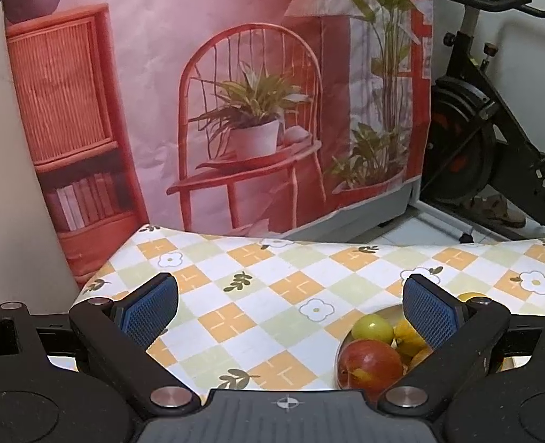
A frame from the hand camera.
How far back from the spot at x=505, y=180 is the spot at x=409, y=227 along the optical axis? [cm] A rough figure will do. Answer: 24
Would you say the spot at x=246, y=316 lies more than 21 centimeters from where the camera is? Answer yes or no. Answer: Yes.
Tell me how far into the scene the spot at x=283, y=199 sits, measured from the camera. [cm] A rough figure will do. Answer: 113
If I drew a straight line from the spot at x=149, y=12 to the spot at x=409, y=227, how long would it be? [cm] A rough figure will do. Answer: 123
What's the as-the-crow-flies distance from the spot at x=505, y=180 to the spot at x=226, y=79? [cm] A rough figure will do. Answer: 107
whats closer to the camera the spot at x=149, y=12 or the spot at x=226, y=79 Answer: spot at x=149, y=12
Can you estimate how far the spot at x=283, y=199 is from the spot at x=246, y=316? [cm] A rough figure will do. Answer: 65
